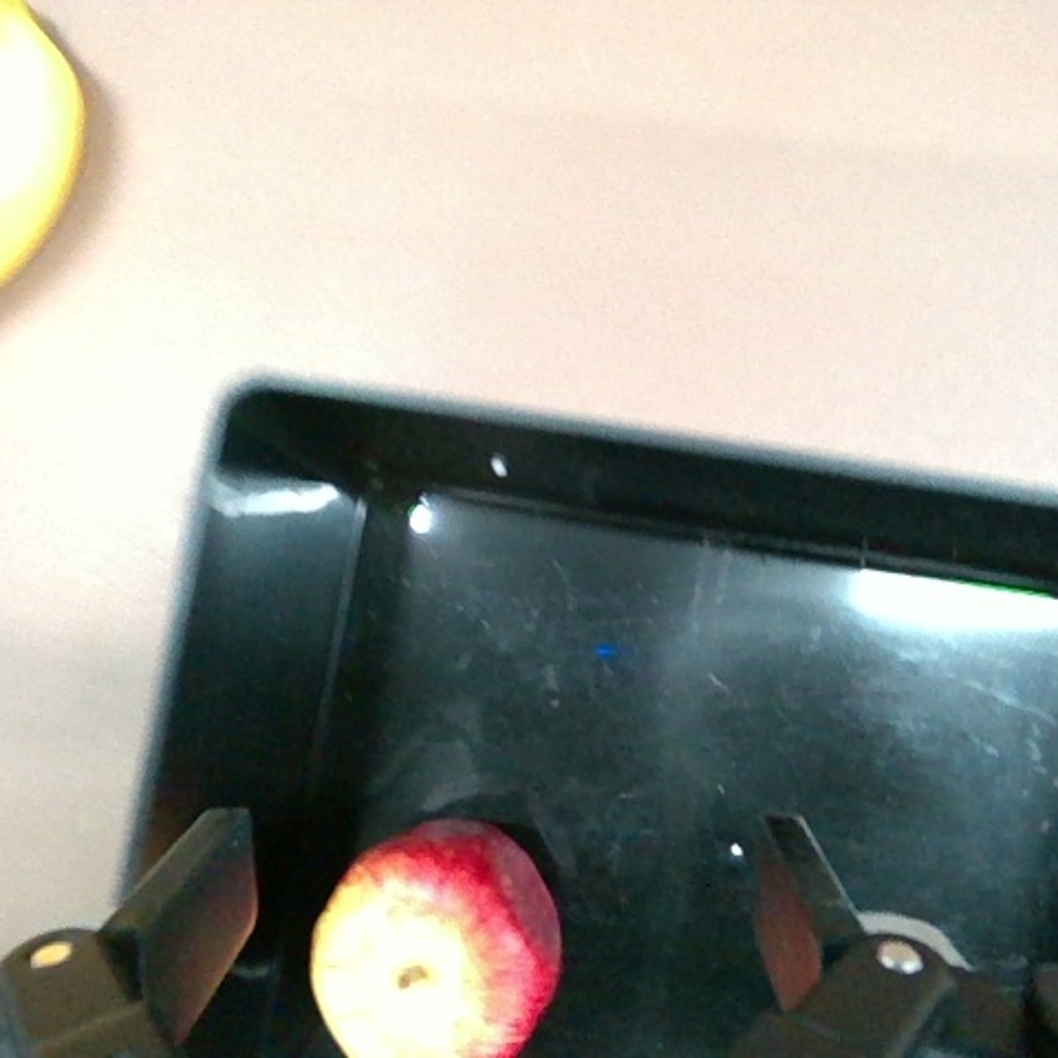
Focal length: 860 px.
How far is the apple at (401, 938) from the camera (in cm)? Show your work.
Real size ≈ 6.8 cm
Endpoints: (314, 938), (558, 938)
Size in the image = 558 − 314 = 244 px
Distance = focal length × real size / size in the image = 860 × 6.8 / 244 = 24.0 cm
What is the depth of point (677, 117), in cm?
31.5
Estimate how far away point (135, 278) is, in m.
0.327
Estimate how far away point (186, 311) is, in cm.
32.4
